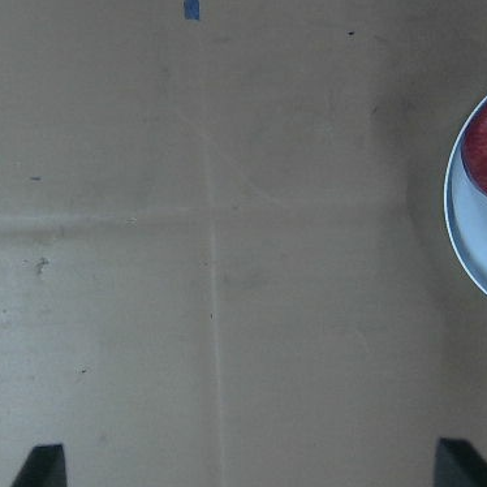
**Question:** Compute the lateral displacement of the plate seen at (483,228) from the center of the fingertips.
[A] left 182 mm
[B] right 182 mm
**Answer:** B

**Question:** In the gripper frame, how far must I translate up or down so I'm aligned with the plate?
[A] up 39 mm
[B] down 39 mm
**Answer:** A

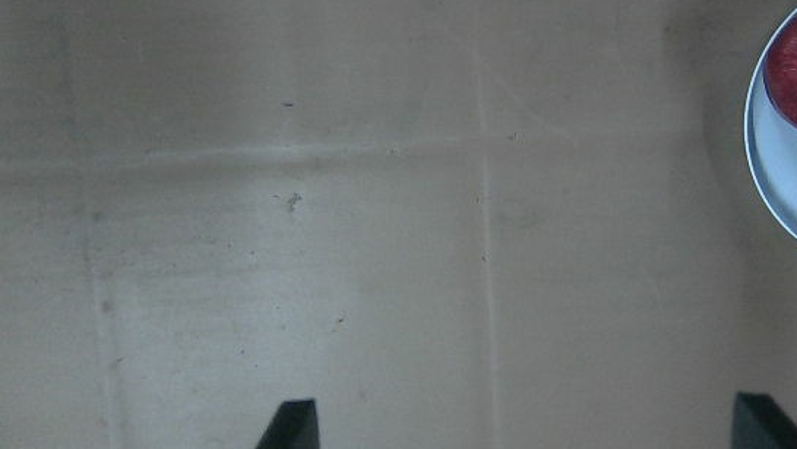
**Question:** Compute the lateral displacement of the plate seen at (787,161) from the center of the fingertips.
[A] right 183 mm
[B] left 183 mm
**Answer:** A

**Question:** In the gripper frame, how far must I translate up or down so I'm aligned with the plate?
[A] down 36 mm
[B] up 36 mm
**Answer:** B

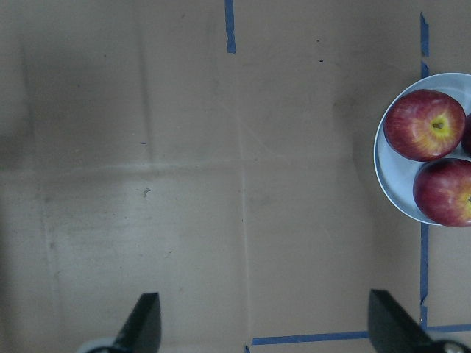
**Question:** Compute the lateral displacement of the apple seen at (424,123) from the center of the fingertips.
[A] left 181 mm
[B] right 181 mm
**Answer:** B

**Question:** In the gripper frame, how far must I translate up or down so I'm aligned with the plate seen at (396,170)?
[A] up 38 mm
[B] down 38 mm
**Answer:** A

